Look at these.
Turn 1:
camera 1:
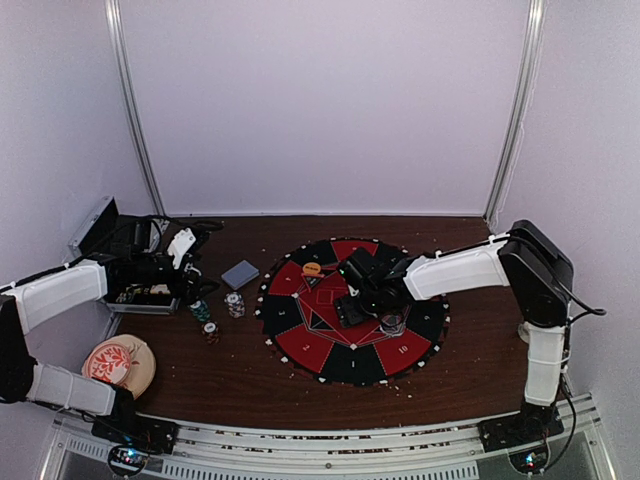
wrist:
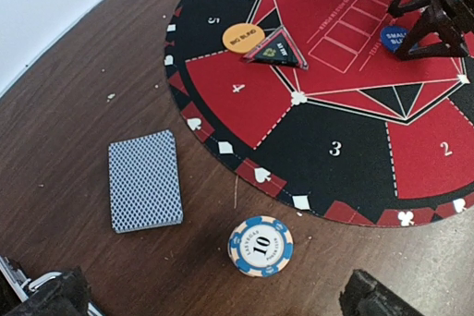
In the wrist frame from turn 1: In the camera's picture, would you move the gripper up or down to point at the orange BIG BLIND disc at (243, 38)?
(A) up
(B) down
(A) up
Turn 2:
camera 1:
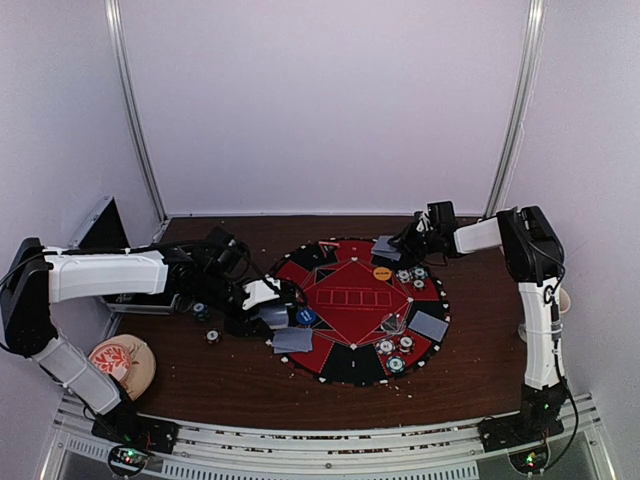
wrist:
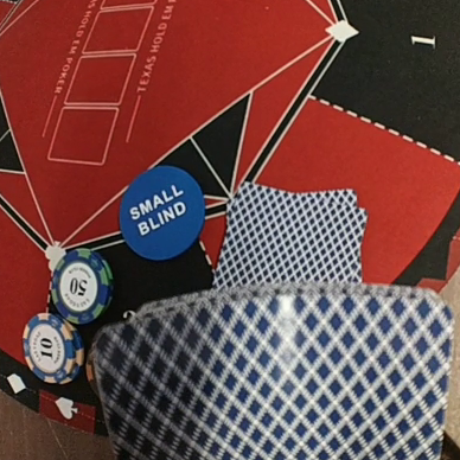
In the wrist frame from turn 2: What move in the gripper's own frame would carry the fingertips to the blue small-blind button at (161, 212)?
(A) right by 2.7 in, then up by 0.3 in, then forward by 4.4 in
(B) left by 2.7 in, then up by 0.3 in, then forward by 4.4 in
(B) left by 2.7 in, then up by 0.3 in, then forward by 4.4 in
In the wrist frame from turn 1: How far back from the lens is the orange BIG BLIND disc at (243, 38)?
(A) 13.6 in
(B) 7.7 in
(A) 13.6 in
